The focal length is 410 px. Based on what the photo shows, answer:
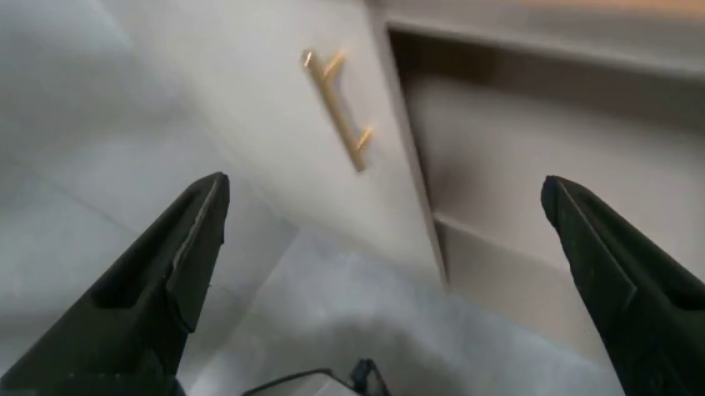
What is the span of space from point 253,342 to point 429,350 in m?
0.416

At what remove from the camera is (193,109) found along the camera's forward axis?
0.652 m

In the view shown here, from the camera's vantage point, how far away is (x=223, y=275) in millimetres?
874

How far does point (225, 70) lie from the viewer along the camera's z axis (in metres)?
0.456

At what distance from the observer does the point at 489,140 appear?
1.854ft

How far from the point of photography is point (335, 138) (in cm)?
44.5

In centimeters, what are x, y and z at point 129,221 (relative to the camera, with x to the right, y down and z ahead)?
(-35.6, 3.8, 65.6)

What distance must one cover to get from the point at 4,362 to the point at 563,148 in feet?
2.723

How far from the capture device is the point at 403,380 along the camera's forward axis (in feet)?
2.677

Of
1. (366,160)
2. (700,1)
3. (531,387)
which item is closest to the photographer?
(700,1)

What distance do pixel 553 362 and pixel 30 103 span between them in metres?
0.894

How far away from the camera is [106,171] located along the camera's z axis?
1.962ft

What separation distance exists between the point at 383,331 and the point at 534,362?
11.74 inches

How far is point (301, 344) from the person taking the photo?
0.924 m

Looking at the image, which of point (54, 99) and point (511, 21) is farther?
point (54, 99)

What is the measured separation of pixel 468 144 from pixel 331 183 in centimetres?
19.8

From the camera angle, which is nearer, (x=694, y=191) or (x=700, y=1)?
(x=700, y=1)

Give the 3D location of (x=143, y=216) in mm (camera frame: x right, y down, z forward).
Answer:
(-342, 30, 672)

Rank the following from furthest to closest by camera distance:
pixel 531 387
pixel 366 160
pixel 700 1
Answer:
pixel 531 387
pixel 366 160
pixel 700 1

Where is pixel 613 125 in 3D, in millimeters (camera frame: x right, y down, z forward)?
(342, -95, 528)

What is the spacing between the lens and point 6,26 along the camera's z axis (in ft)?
1.479

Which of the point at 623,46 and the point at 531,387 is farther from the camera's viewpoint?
the point at 531,387

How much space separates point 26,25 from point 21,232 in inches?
10.25
